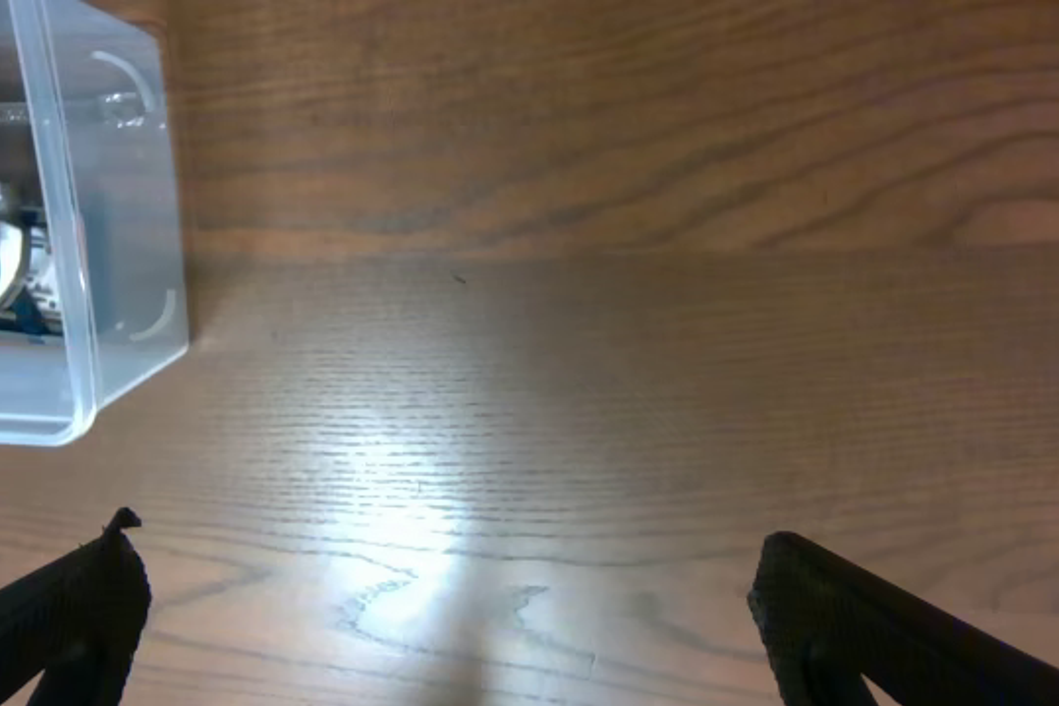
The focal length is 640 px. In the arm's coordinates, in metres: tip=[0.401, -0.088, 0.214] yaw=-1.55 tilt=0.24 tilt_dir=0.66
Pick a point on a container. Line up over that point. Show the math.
Container: at (118, 236)
Where the gripper would land: (514, 316)
Offset right in the picture: about -0.209 m
Offset up in the picture: about 0.035 m
Picture right, in the arm's axes = (cos(yaw), sin(yaw)) = (cos(-1.55), sin(-1.55)) = (0.021, -1.000)
Picture up, in the arm's axes = (-sin(yaw), cos(yaw)) = (1.000, 0.021)
Move = offset right * picture right + offset up * picture up = -0.209 * (0.021, -1.000) + 0.035 * (1.000, 0.021) = (0.031, 0.210) m
Target = tip + move = (0.401, -0.088) + (0.031, 0.210) = (0.432, 0.122) m
Distance to move = sqrt(0.031^2 + 0.210^2) = 0.212 m
Lined up already (within 0.02 m)? 0.212 >= 0.02, so no
